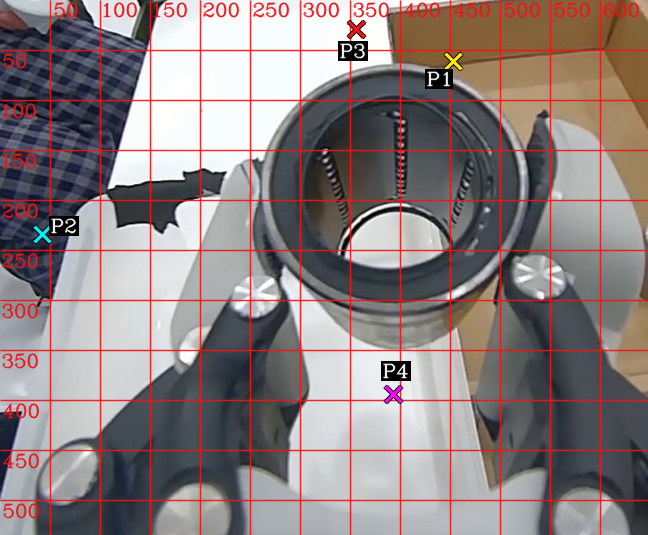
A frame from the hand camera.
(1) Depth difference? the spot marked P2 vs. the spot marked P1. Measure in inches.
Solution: 6.8
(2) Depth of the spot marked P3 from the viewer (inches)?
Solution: 20.2
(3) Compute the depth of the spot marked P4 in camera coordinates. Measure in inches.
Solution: 13.2
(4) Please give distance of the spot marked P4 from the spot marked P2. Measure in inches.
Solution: 18.4
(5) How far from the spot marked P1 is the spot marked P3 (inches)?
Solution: 4.6
